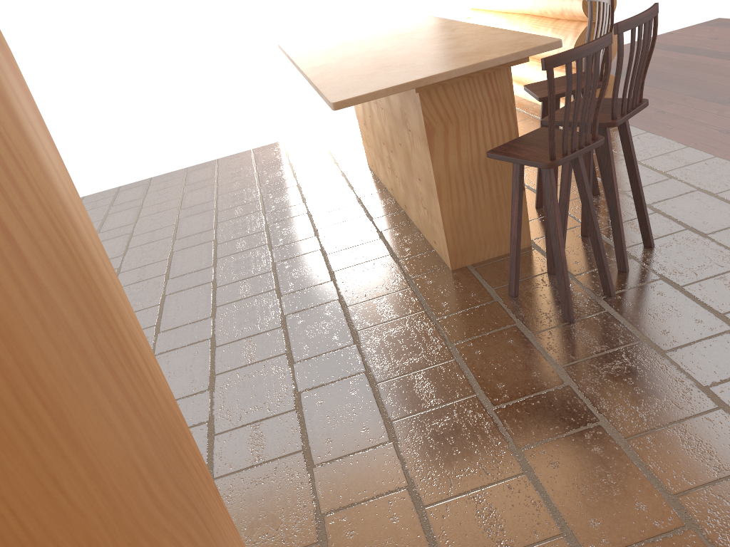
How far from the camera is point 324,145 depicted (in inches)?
281

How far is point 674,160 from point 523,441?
9.98ft

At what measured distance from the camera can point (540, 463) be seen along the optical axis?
7.99ft

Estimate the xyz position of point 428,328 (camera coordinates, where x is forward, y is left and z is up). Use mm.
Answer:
(3425, -342, -299)

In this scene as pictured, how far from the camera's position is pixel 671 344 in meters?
2.87

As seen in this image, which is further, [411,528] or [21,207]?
[411,528]

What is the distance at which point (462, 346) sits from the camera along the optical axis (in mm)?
3212

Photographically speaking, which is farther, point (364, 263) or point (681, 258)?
point (364, 263)

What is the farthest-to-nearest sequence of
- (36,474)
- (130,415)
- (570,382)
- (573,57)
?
1. (570,382)
2. (573,57)
3. (130,415)
4. (36,474)

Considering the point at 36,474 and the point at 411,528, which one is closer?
the point at 36,474

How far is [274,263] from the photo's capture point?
182 inches

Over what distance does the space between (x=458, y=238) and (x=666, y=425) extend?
1716 mm

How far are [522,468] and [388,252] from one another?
217 cm

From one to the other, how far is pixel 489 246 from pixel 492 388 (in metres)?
1.26

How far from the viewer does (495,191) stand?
377cm

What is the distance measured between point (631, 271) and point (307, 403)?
1.90 m

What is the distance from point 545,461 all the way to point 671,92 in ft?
16.0

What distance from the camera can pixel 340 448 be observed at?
276cm

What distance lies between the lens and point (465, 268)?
12.9 ft

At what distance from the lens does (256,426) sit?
3.02 meters

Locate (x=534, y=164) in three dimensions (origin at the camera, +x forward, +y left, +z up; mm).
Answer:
(2875, -770, 498)

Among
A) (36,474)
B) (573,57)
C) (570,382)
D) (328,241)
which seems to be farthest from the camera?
(328,241)

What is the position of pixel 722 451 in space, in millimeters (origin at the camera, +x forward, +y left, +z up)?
(2293, -1297, -648)
